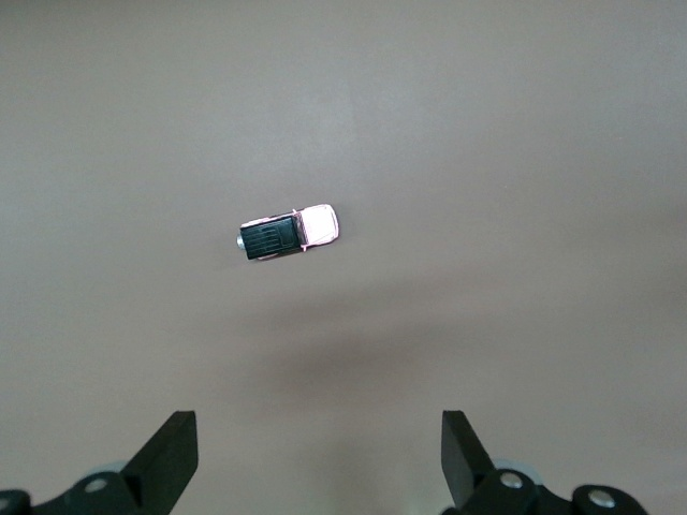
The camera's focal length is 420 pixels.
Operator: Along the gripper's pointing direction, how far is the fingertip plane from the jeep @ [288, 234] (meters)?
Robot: 0.382
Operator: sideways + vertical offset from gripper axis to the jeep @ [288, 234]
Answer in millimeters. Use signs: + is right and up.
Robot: [-66, 65]
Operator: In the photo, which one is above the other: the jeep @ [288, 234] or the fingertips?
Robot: the jeep @ [288, 234]
